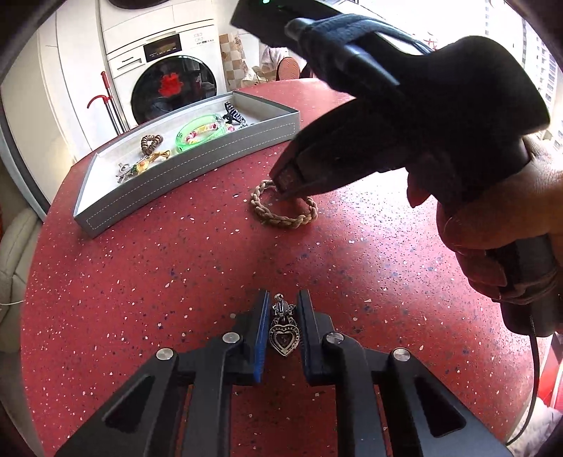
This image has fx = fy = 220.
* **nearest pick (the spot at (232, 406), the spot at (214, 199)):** the spot at (232, 406)
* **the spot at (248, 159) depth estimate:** 9.1 in
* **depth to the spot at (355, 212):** 6.9 in
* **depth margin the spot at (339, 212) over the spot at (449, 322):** 2.5 in
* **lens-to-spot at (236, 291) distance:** 5.4 in
